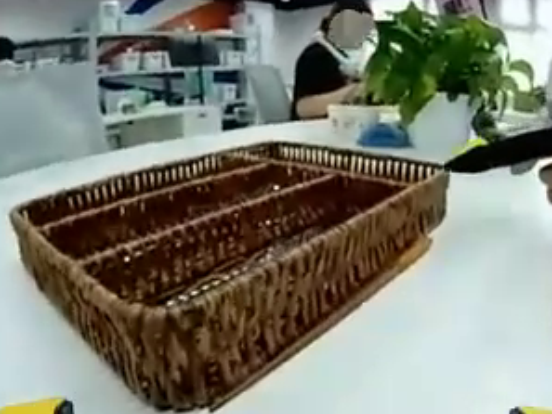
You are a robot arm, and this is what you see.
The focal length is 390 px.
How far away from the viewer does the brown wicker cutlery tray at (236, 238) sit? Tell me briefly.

11.3 inches.

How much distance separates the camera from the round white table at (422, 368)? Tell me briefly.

That's 6.6 inches.

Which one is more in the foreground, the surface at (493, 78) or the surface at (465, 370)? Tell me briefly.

I'd say the surface at (465, 370).

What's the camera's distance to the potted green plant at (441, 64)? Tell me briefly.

It's about 25.9 inches away.

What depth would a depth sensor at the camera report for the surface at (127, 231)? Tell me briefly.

Maybe 12.1 inches.

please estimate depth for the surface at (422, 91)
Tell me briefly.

It's about 27.6 inches away.

